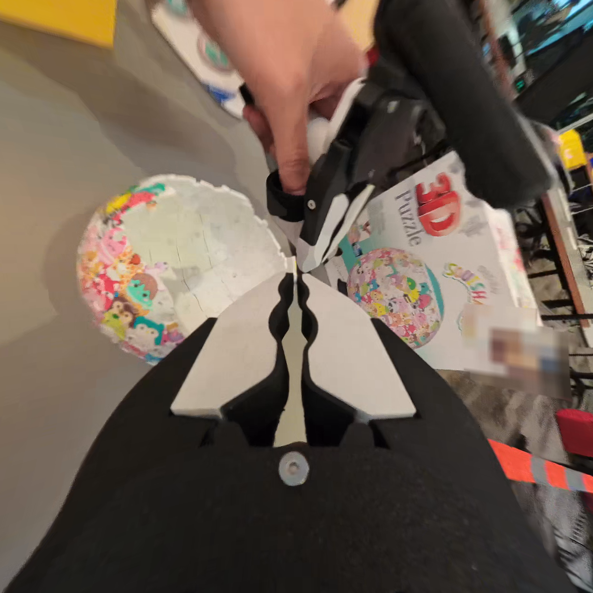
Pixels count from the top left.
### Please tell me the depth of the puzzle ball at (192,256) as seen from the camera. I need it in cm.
Roughly 16.5 cm.

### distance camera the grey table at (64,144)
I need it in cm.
It's roughly 20.3 cm from the lens.

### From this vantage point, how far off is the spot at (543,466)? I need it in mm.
It's roughly 1208 mm from the lens.

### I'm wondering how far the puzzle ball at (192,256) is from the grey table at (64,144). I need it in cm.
Looks like 16.0 cm.

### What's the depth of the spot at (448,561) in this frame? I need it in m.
The spot at (448,561) sits about 0.039 m away.

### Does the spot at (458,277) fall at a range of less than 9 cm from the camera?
Nope

